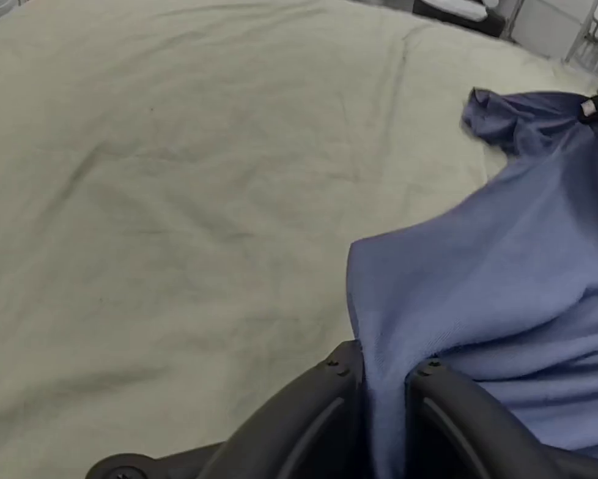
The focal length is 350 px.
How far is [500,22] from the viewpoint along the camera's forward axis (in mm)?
1934

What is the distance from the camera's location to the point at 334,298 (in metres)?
0.224

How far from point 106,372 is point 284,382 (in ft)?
0.339

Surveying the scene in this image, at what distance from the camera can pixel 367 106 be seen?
387 mm

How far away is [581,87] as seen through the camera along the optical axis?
0.704 metres

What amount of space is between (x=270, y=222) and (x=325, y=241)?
4.3 centimetres

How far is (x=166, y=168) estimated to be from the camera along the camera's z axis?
0.282 meters

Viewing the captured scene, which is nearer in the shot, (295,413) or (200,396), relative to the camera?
(295,413)

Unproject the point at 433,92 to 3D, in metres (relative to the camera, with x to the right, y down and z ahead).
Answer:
(0.191, -0.215, 0.448)

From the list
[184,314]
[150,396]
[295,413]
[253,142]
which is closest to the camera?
[295,413]

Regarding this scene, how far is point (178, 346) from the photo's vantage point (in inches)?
7.64

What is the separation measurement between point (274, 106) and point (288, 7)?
426mm

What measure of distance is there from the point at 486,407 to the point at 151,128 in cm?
34.1

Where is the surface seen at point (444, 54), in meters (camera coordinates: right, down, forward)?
(0.279, -0.372, 0.584)

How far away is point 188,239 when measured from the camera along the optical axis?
241mm

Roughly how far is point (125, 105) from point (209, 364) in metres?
0.289

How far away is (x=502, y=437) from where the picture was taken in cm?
5.8

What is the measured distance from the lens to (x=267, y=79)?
1.310 feet

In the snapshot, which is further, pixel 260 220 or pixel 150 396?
pixel 260 220

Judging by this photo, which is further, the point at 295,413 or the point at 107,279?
the point at 107,279

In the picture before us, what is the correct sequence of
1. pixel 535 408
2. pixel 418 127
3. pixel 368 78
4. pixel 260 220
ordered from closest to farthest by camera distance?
pixel 535 408 → pixel 260 220 → pixel 418 127 → pixel 368 78

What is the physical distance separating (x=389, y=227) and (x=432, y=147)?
0.467ft

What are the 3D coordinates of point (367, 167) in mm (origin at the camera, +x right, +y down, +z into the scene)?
(63, -67, 313)
